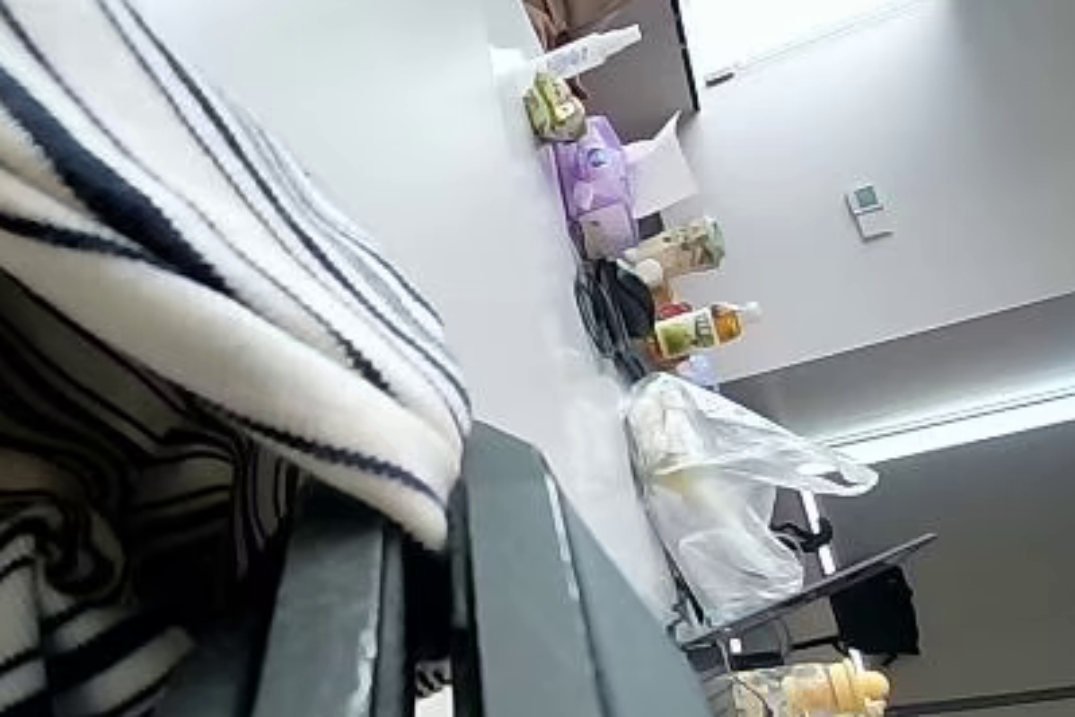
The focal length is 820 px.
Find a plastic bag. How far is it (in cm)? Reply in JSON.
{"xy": [709, 459], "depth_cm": 82.8}
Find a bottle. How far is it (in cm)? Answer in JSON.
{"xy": [709, 324], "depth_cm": 111.7}
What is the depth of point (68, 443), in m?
0.093
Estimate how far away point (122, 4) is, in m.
0.069
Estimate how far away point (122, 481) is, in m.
0.095
